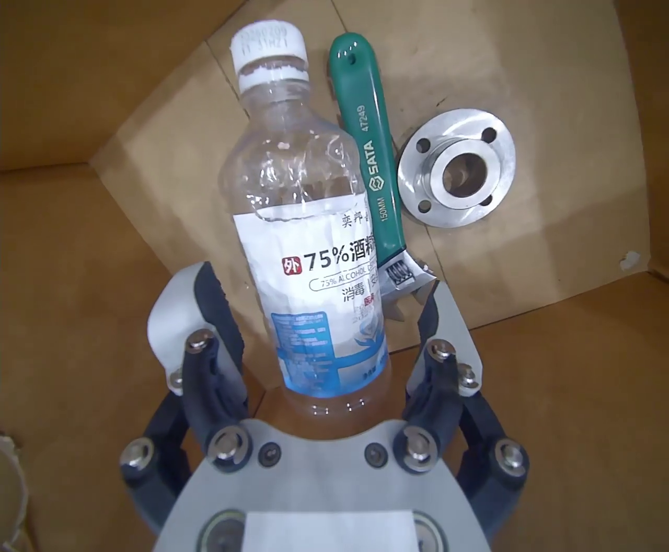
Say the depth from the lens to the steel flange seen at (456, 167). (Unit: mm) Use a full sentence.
The camera is separated from the steel flange seen at (456, 167) by 144mm.
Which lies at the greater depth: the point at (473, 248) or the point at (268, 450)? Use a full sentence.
Comparing how far the point at (473, 248) and the point at (268, 450) are from the camera, the farther is the point at (473, 248).
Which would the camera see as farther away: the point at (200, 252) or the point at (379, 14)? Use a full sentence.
Checking the point at (200, 252) against the point at (379, 14), the farther from the camera turns out to be the point at (200, 252).
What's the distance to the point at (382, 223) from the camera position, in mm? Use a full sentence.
In camera coordinates, the point at (382, 223) has a depth of 152mm.
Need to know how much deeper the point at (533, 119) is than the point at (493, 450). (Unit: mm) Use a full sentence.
Depth-wise, the point at (533, 119) exceeds the point at (493, 450) by 60mm.
